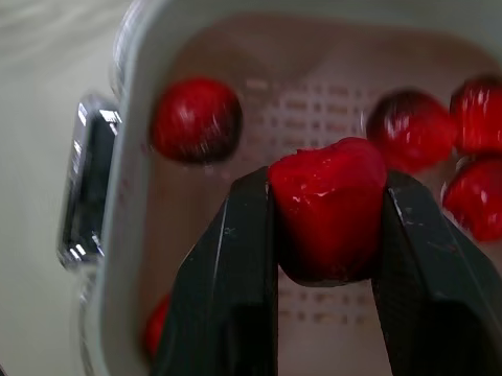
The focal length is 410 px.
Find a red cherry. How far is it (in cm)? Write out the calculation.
Position in the image: (411, 128)
Endpoints: (392, 93), (429, 167)
Size in the image = √((429 − 392)² + (167 − 93)²) = 83 px
True size ≈ 2.7 cm
Distance = focal length × true size / size in the image = 410 × 2.7 / 83 = 13.3 cm
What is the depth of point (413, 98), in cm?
13.2
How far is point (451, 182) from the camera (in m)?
0.140
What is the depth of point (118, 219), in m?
0.112
